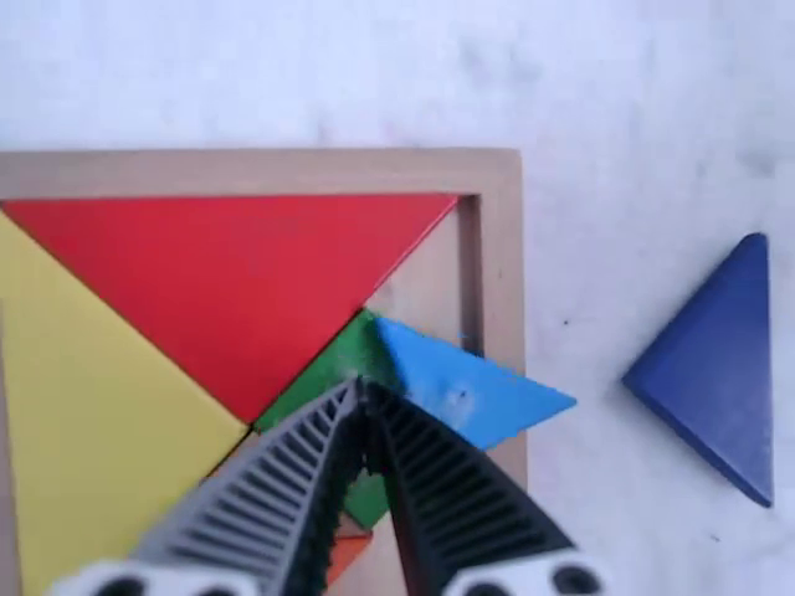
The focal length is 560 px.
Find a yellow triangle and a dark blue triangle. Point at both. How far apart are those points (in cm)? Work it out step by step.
Yellow triangle: at (87, 424), depth ~ 11.9 cm
Dark blue triangle: at (714, 365), depth ~ 13.0 cm
Offset across the image ~ 13.9 cm
Depth offset = 13.0 - 11.9 = 1.1 cm
Straight-line distance = sqrt(offset across the image**2 + depth offset**2) = sqrt(13.9**2 + 1.1**2) = 13.9 cm
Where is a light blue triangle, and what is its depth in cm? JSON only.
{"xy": [466, 391], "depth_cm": 11.8}
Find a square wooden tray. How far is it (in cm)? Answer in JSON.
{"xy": [497, 174], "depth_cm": 12.4}
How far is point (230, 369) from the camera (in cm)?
12.0
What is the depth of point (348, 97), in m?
0.128
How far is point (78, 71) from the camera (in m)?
0.123
